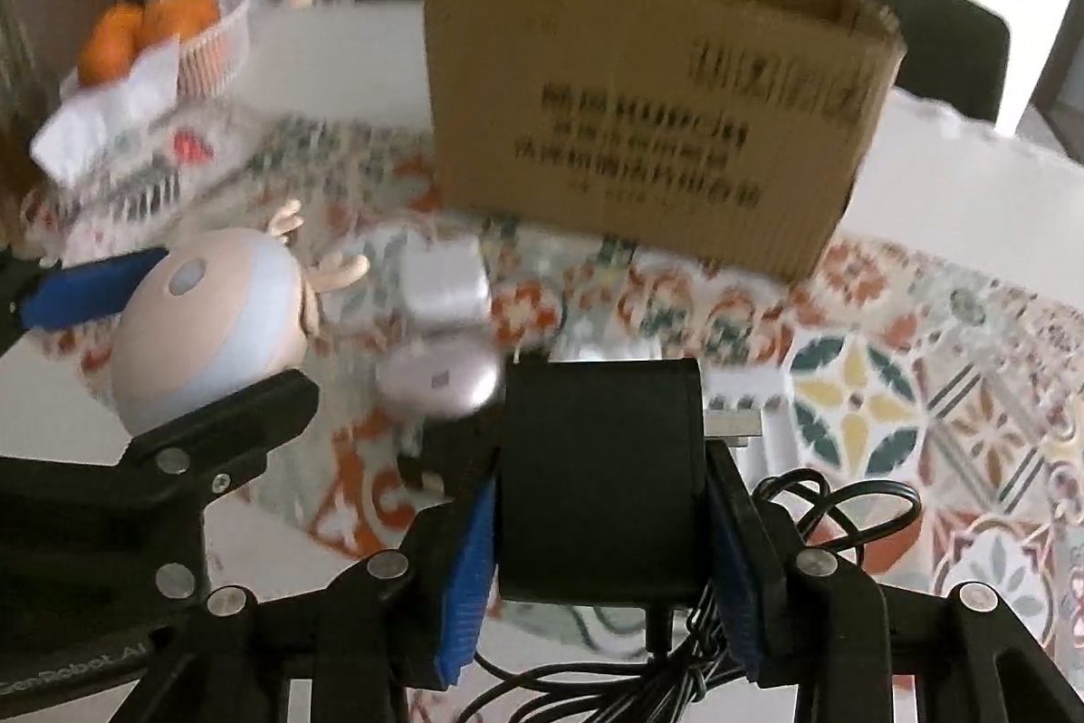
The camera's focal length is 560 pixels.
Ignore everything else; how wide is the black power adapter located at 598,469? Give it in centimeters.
4.0 cm.
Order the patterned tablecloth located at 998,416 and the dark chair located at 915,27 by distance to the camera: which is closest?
The patterned tablecloth.
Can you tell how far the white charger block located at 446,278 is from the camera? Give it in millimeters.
269 mm.
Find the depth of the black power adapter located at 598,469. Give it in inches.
4.2 in.
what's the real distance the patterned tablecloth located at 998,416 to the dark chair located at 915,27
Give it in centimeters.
61.0 cm.
